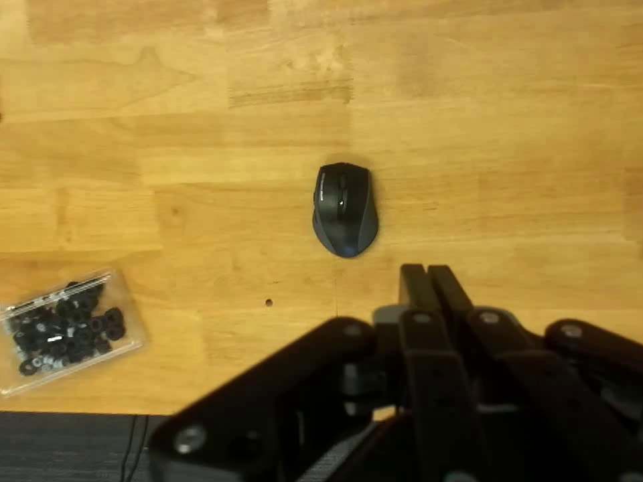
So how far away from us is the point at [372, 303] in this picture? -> around 0.57 meters
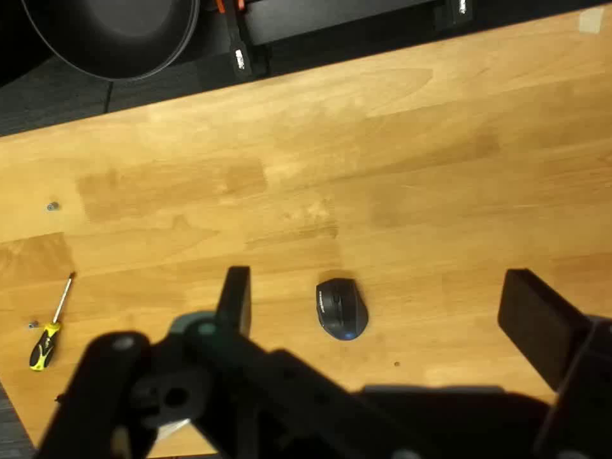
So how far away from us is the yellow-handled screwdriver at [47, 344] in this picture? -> around 0.74 meters
